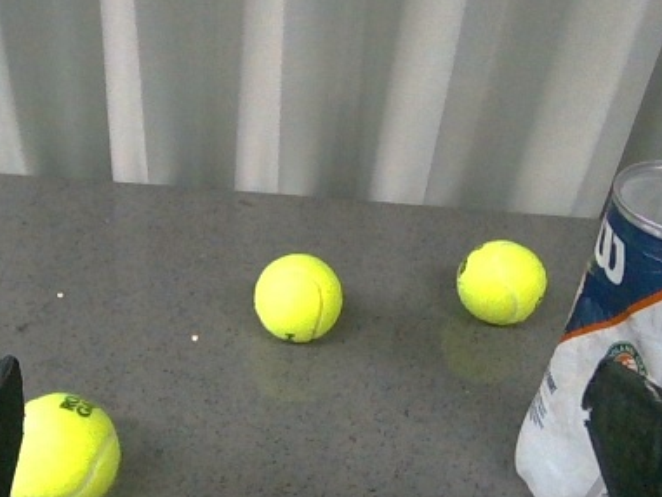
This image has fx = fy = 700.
Is the can at 655,339 found on the right side of the jaws from the camera's view? Return JSON. Answer: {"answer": true}
Along the approach direction, how far must the gripper still advance to reach the can at 655,339 in cm? Return JSON. Answer: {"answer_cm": 17.7}
